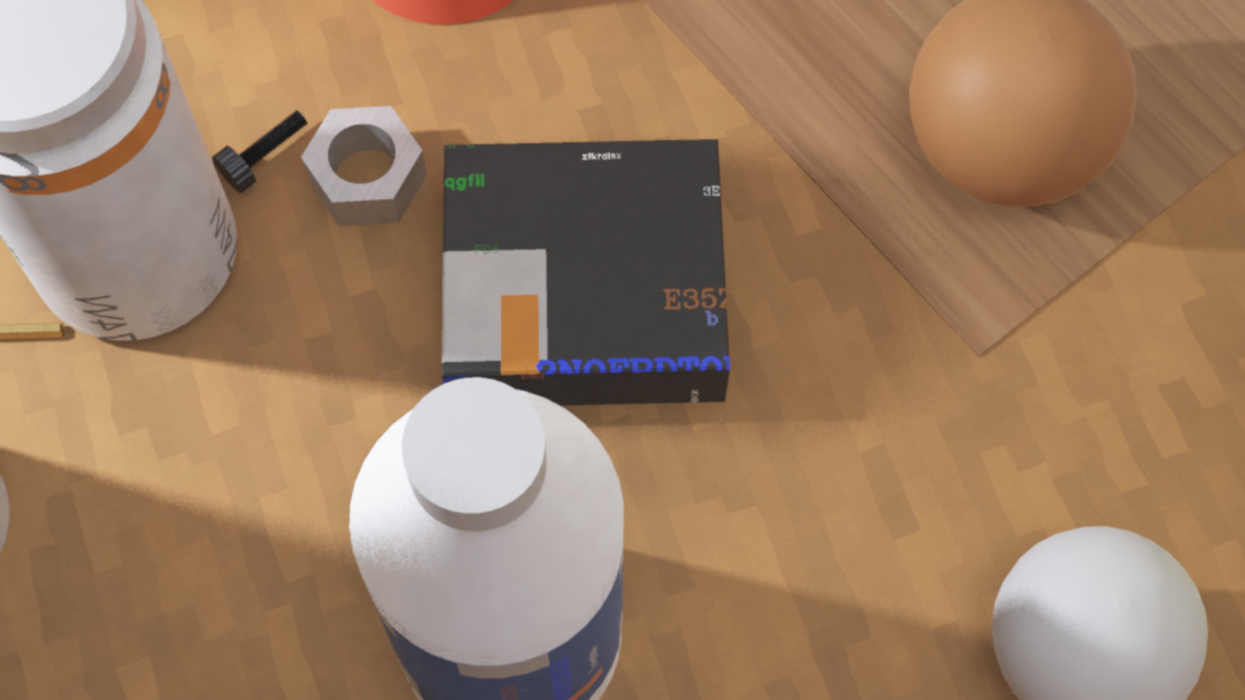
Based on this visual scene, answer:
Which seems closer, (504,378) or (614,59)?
(504,378)

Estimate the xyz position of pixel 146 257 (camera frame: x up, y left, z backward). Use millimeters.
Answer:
(26, 132, -539)

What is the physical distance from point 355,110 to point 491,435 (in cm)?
22.1

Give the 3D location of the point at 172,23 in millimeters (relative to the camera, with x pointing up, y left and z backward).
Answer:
(106, 146, -630)

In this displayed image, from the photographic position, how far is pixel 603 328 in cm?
56.0

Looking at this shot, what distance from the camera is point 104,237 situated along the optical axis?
1.705 feet

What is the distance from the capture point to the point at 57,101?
0.468m

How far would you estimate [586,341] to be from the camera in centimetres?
55.9

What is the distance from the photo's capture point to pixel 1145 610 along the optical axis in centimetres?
50.0

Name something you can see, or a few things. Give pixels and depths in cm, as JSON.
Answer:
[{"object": "box", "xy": [586, 270], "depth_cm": 56.7}, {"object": "bottle", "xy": [493, 546], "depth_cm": 42.0}]

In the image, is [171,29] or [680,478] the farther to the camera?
[171,29]

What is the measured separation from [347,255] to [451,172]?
46 mm

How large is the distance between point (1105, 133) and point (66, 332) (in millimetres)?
314

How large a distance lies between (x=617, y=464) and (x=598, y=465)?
126 mm

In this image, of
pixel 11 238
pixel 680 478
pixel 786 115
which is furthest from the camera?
pixel 786 115

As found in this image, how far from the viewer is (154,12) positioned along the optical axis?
0.632m

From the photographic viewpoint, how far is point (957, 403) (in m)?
0.582

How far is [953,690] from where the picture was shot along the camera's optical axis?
1.800ft
